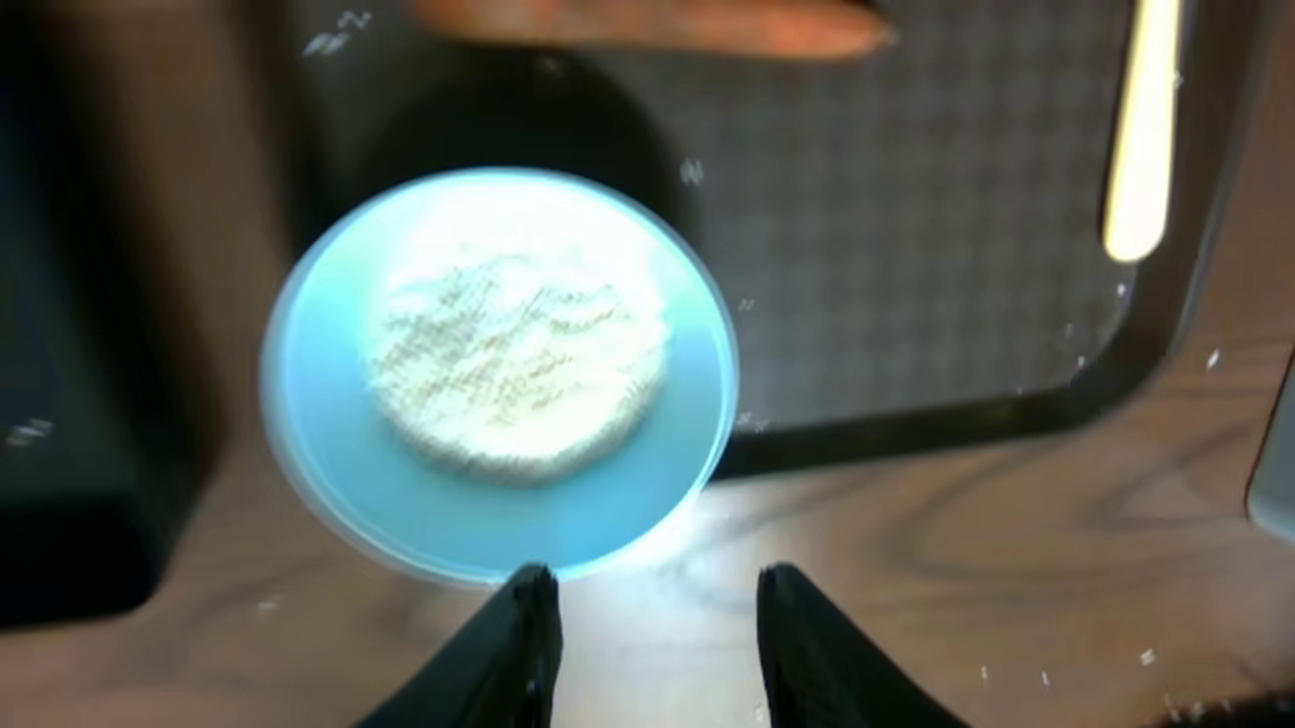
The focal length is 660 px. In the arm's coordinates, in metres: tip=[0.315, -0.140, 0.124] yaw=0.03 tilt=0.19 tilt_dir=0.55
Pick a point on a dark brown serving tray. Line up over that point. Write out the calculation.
Dark brown serving tray: pixel (879, 185)
Where the gripper would land: (588, 343)
Error right in the image ≈ 0.097 m
Error up in the image ≈ 0.045 m
Image right, in the arm's axes = (cos(yaw), sin(yaw)) = (cos(0.03), sin(0.03)) = (1.000, 0.030)
Image up, in the arm's axes = (-sin(yaw), cos(yaw)) = (-0.030, 1.000)
Move = error right × image right + error up × image up = 0.097 × (1.000, 0.030) + 0.045 × (-0.030, 1.000) = (0.096, 0.048) m
Target = tip + move = (0.315, -0.140) + (0.096, 0.048) = (0.411, -0.092) m
Distance to move = √(0.096² + 0.048²) = 0.107 m
Lined up before the move (within 0.02 m)? 0.107 ≥ 0.02, so no
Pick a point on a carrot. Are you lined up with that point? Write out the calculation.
Carrot: pixel (775, 29)
Where the gripper would land: (588, 343)
Error right in the image ≈ 0.056 m
Error up in the image ≈ 0.089 m
Image right, in the arm's axes = (cos(yaw), sin(yaw)) = (cos(0.03), sin(0.03)) = (1.000, 0.030)
Image up, in the arm's axes = (-sin(yaw), cos(yaw)) = (-0.030, 1.000)
Move = error right × image right + error up × image up = 0.056 × (1.000, 0.030) + 0.089 × (-0.030, 1.000) = (0.053, 0.091) m
Target = tip + move = (0.315, -0.140) + (0.053, 0.091) = (0.368, -0.049) m
Distance to move = √(0.053² + 0.091²) = 0.105 m
Lined up (within 0.02 m)? 0.105 ≥ 0.02, so no
